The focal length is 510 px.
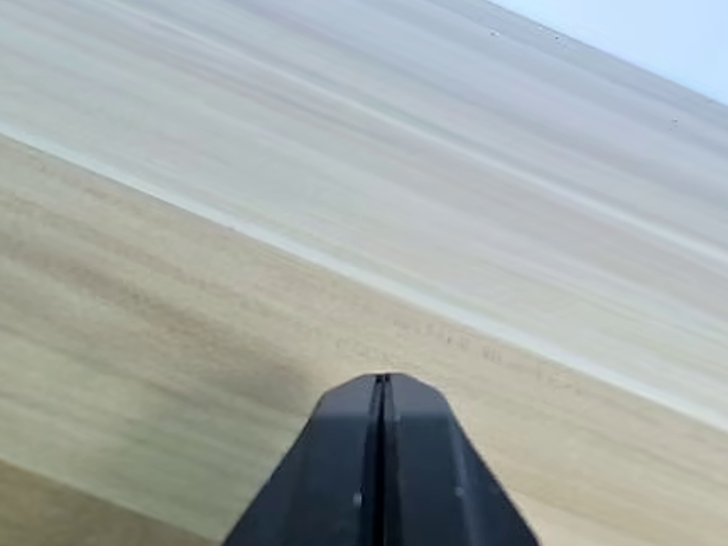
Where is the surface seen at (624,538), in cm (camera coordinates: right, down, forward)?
(5.9, 6.0, 10.9)

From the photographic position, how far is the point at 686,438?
0.447 ft

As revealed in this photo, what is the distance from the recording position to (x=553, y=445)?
123 millimetres

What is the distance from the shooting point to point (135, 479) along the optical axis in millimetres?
93

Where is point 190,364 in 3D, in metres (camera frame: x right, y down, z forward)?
(-0.039, 0.020, 0.113)

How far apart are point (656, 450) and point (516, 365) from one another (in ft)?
0.138

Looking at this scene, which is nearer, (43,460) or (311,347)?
(43,460)

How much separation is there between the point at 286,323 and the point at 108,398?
4.3 cm

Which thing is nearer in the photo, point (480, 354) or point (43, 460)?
point (43, 460)

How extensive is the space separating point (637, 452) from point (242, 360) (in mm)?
104

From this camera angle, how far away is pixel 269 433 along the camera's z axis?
0.346 ft

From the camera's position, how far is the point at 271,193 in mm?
167

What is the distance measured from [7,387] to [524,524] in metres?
0.098

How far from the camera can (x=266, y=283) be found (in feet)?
0.447

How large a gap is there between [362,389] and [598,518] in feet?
0.237

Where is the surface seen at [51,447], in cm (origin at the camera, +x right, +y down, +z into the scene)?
(-5.9, 3.3, 9.4)

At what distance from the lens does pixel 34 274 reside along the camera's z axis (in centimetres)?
12.0

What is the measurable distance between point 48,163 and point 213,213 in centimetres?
4.6

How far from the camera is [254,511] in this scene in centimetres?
6.1

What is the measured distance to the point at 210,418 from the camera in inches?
4.13
